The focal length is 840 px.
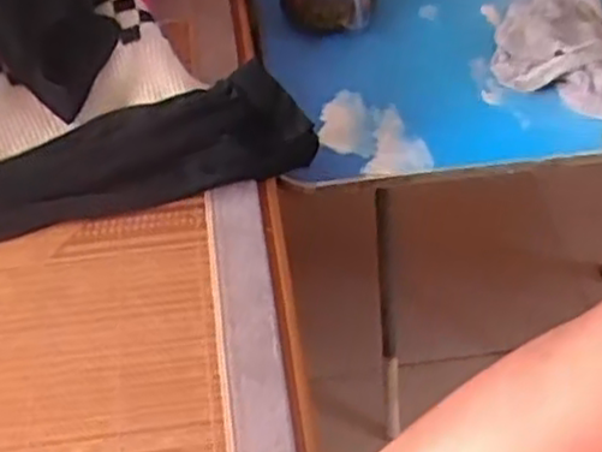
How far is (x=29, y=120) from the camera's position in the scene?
0.681 meters

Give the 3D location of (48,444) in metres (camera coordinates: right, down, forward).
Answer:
(-0.157, 0.135, 0.516)

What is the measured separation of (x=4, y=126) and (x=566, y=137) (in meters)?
0.474

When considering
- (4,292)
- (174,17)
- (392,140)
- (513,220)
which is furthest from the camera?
(513,220)

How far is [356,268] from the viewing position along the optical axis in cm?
137.6

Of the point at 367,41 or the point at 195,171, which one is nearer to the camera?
the point at 195,171

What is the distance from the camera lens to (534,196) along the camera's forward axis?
1186mm

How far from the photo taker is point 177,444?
51.3 centimetres

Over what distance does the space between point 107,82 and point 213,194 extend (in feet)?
0.462

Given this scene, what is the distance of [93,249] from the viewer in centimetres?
62.0

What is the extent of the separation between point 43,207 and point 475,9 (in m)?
0.473

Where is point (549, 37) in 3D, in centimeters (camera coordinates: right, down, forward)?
(22.3, -16.9, 75.8)

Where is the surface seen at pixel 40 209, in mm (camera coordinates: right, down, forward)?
(-203, -13, 644)

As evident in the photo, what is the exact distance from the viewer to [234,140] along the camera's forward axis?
0.647 meters

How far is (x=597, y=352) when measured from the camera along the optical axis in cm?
31.8

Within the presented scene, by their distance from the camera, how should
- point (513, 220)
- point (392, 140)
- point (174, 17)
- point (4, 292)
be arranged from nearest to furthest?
point (4, 292) → point (392, 140) → point (174, 17) → point (513, 220)

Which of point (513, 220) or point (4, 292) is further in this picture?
point (513, 220)

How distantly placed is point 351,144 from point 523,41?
0.190 meters

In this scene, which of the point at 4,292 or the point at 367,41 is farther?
the point at 367,41

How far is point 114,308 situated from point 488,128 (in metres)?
0.369

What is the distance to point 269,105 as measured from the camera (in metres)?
0.672

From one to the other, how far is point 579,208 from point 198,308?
2.585 feet

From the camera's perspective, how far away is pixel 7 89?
67.6cm
